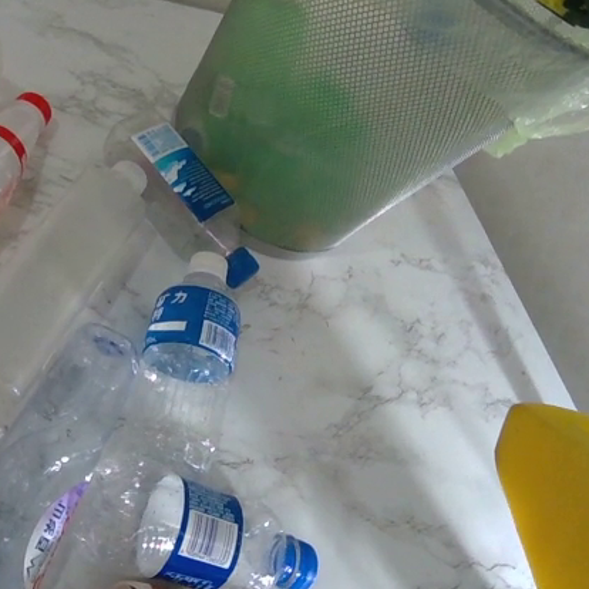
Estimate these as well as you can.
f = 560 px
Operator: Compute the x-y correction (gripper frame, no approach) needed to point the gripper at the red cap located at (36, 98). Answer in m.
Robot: 0.146 m to the left, 0.034 m down.
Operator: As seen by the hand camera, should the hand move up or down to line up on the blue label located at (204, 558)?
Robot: Down.
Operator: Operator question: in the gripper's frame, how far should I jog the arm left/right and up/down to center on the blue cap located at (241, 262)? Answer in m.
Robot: 0.016 m to the right, 0.151 m down.
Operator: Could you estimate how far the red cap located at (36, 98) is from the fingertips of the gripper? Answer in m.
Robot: 0.398 m.
